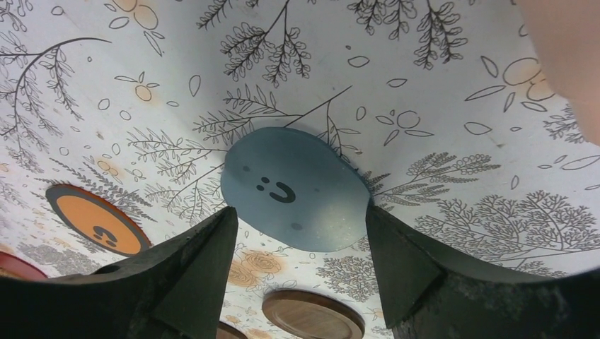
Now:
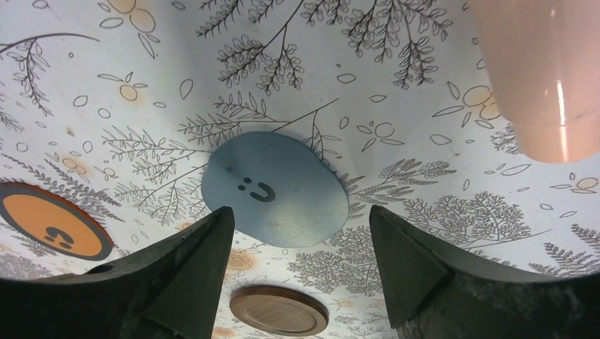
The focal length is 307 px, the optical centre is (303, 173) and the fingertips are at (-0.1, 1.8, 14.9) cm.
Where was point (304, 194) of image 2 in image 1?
[325, 194]
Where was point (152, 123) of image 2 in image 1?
[168, 123]
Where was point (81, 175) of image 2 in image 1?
[114, 177]
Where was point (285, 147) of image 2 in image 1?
[299, 143]
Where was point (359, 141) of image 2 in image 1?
[380, 134]
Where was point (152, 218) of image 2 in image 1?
[181, 219]
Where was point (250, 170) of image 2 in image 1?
[267, 169]
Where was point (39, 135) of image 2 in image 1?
[75, 140]
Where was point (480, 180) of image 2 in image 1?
[533, 176]
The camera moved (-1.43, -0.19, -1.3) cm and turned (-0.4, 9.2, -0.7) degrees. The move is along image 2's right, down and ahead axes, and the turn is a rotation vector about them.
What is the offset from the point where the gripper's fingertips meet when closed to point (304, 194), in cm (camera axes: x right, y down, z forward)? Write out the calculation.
Match in image 1: (325, 194)
Lens distortion: small
With the camera's turn undone = (325, 194) rotated by (0.4, -9.2, 0.7) degrees = (275, 192)
Shift in x = 275 - 304 = -29 px
Pixels from centre = 275 - 303 = -28 px
Depth = (focal length · move right - pixels from centre · move ahead) / shift = (307 · (-1.43) - (-28) · (-1.3)) / (-29) = (-439.01 - 36.4) / (-29) = -475.41 / (-29) = 16.4 cm
Right of the camera = (x - centre x) · depth / focal length = (304 - 303) · 16.4 / 307 = 0.1 cm
Down from the camera = (y - centre y) · depth / focal length = (194 - 173) · 16.4 / 307 = 1.1 cm
Offset = (right, down, depth) - fingertips = (0.1, 1.1, 16.4) - (-0.1, 1.8, 14.9) = (0.2, -0.7, 1.5) cm
Between the fingers? maybe
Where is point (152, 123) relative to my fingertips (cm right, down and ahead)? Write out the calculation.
Match in image 1: (168, 123)
Lens distortion: small
With the camera's turn undone = (168, 123) rotated by (0.4, -9.2, 0.7) degrees = (105, 114)
Shift in x = 105 - 152 = -47 px
Pixels from centre = 105 - 303 = -198 px
Depth = (focal length · move right - pixels from centre · move ahead) / shift = (307 · (-1.43) - (-198) · (-1.3)) / (-47) = (-439.01 - 257.4) / (-47) = -696.41 / (-47) = 14.8 cm
Right of the camera = (x - centre x) · depth / focal length = (152 - 303) · 14.8 / 307 = -7.3 cm
Down from the camera = (y - centre y) · depth / focal length = (123 - 173) · 14.8 / 307 = -2.4 cm
Offset = (right, down, depth) - fingertips = (-7.3, -2.4, 14.8) - (-0.1, 1.8, 14.9) = (-7.2, -4.2, -0.1) cm
Between the fingers? no
